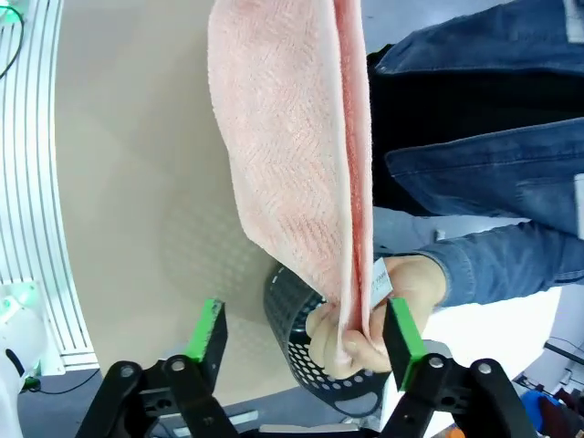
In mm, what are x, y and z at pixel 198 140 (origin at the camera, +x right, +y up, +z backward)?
(-161, 143, -535)

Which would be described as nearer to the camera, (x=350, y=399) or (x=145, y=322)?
(x=350, y=399)

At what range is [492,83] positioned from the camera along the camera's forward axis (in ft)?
1.299

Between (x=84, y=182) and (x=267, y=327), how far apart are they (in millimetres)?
442

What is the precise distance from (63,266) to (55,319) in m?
0.133

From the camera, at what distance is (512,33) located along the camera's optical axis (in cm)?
35.2

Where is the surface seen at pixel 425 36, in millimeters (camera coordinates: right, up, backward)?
(244, 346, -507)

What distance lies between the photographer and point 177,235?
549mm

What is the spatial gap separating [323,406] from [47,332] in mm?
1822

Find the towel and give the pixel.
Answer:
(292, 137)

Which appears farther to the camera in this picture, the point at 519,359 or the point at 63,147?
the point at 519,359

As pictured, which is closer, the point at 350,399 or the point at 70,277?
the point at 350,399

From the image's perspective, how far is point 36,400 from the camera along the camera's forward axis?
48.65 inches

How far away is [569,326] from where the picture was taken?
2.108m

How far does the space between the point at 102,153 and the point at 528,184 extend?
66.1 cm

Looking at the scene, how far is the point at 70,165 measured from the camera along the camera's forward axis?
0.457 meters

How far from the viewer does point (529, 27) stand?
326 millimetres

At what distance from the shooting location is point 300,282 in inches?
19.55
